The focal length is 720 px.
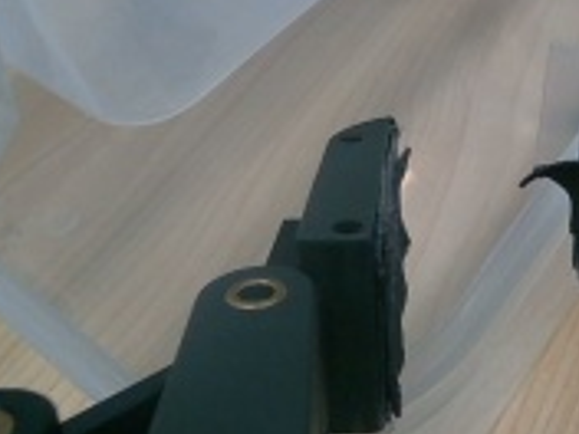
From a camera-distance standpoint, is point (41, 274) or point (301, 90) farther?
point (301, 90)

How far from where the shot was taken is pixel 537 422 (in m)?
0.181

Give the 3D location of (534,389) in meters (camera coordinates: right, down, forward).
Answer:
(0.066, 0.047, 0.186)

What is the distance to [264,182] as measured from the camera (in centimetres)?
24.7

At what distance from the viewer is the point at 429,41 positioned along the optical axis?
274mm

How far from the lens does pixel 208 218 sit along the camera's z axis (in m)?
0.244

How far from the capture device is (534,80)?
253mm

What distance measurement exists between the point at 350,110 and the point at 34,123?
0.377 ft

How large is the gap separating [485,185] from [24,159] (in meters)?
0.161

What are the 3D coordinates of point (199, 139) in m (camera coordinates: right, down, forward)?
(-0.030, -0.027, 0.263)

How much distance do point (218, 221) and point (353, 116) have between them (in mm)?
60

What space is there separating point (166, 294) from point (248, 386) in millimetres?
168

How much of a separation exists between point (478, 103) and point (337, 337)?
7.28 inches

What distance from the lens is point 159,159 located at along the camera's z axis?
262 mm

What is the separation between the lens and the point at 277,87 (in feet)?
0.891

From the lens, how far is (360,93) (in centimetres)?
26.3

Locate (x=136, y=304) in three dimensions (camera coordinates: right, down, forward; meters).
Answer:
(-0.044, 0.026, 0.232)

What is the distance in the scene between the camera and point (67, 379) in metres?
0.211
